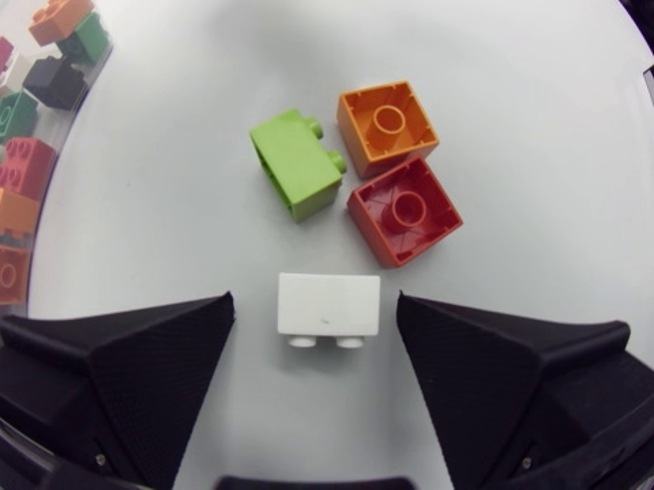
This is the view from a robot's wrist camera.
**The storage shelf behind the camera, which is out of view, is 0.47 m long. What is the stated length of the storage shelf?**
The storage shelf is stated to be 0.47 m long.

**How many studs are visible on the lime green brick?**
Two studs are visible on the lime green brick.

**Is the distance from the camera to the green brick located at (296,164) greater than the distance to the surface at (175,80)? Reply YES or NO.**
NO

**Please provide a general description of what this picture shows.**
The picture shows toy building bricks of various colours on a white surface, with a black two-fingered gripper positioned around a white brick and further bricks in a clear container at the left edge.

**Estimate how far from the lens the white brick located at (327,306) is. A rough figure will do.**
About 9 cm from the camera.

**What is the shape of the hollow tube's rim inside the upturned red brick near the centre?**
Circular, like a ring

**Compare the depth of the surface at (544,110) and the orange brick located at (388,125); which is closer to the camera?**
It looks like the orange brick located at (388,125) is nearer.

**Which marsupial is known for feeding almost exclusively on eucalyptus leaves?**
The koala

